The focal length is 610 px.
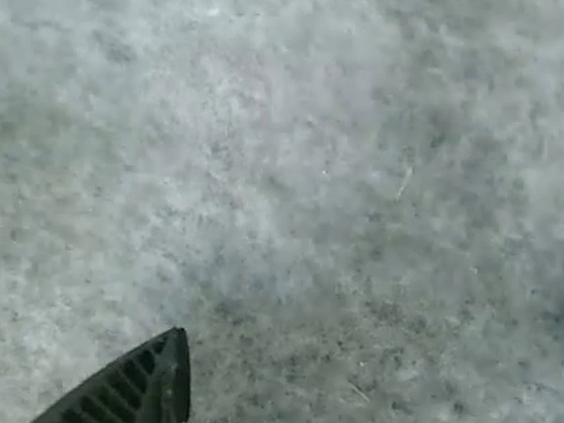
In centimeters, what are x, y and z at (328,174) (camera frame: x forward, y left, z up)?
(14.8, -1.1, 0.9)

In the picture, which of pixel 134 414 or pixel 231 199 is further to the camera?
pixel 231 199

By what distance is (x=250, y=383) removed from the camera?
139mm

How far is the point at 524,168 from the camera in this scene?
0.160 m

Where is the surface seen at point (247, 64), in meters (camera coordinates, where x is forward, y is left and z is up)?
(0.145, 0.008, 0.034)

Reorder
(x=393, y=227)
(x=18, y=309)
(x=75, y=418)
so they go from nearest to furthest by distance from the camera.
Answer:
(x=75, y=418), (x=18, y=309), (x=393, y=227)

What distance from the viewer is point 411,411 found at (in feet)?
0.485

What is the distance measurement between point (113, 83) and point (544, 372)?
0.127 meters

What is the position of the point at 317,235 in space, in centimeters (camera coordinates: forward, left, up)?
(14.6, -0.9, -0.6)

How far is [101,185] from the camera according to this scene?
0.442ft

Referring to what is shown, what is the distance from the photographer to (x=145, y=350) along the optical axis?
116 millimetres

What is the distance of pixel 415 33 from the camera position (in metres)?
0.156

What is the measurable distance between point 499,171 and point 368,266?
42 millimetres

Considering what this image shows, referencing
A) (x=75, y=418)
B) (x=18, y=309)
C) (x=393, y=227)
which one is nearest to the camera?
(x=75, y=418)

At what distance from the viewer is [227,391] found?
0.451 ft

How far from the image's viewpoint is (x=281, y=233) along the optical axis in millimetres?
144

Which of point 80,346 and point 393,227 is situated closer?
point 80,346

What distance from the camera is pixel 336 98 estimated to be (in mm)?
150

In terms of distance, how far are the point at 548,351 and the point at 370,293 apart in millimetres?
50

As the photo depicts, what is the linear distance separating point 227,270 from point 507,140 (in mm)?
78

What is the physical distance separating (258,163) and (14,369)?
0.071 m

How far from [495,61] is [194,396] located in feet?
0.361
